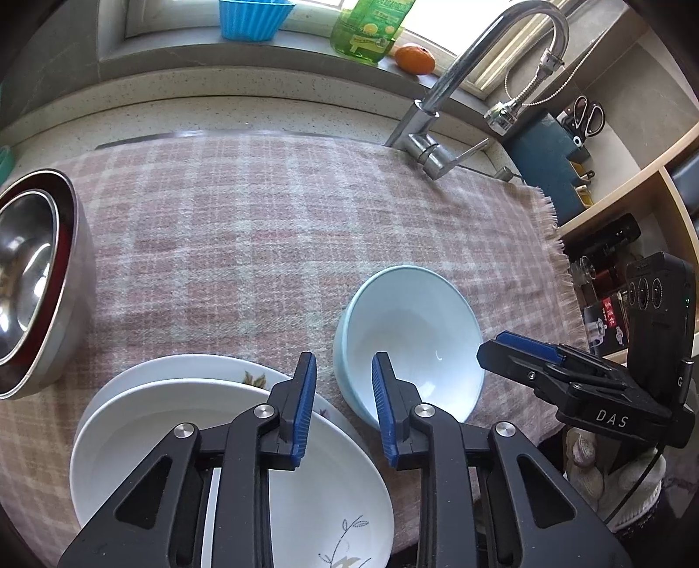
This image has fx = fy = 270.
Which is more close to camera, the point at (335, 242) or the pale blue bowl at (410, 340)?
the pale blue bowl at (410, 340)
From where this photo was taken, how far away is the checked cloth at (262, 227)? A rough figure will do.
20cm
Determine whether the stacked white plates at (160, 411) or the point at (404, 143) is closer to the camera.
the stacked white plates at (160, 411)
What depth would a depth sensor at the camera report for the point at (555, 151)? A rough figure will do.
39cm
does the point at (135, 292) sit closer to the lens than the point at (192, 180) does
yes
